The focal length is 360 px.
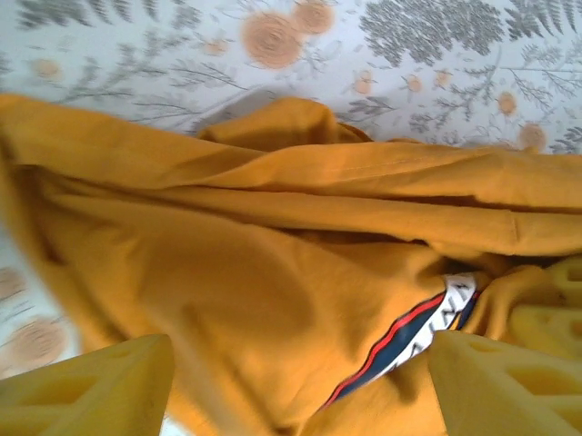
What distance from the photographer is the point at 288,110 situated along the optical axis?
0.23m

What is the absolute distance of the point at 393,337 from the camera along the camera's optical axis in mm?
146

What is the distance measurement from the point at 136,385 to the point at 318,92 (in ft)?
0.79

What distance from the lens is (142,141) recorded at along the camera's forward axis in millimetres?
205

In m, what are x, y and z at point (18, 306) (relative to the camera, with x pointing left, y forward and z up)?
(0.161, 0.204, -0.051)

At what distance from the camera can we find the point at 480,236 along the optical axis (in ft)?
0.55

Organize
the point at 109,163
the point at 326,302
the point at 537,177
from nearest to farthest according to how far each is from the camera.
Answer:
the point at 326,302 < the point at 537,177 < the point at 109,163

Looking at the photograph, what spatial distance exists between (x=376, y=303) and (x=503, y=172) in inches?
3.81

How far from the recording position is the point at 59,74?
22.7 cm

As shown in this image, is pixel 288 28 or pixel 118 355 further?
pixel 288 28

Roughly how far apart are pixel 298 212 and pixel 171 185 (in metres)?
0.07

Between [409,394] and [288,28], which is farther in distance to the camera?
[288,28]

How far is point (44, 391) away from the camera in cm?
6.8

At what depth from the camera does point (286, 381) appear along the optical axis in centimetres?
14.0

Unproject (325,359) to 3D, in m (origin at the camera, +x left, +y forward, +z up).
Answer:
(-0.012, 0.140, -0.056)

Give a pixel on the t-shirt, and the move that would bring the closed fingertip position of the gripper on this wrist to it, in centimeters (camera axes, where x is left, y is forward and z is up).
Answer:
(274, 255), offset (1.1, 6.9, 1.7)

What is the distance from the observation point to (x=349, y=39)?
0.28 m

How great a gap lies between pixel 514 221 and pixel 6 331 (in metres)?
0.28
